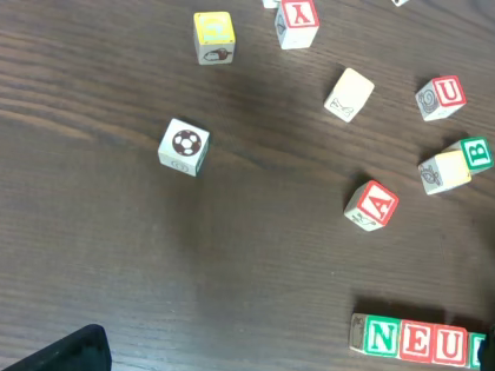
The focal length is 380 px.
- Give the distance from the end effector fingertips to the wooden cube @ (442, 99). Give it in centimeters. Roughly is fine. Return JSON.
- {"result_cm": 33}
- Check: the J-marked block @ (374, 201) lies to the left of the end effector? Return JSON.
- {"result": false}
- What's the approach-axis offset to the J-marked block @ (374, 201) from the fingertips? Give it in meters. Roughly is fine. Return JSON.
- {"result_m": 0.22}
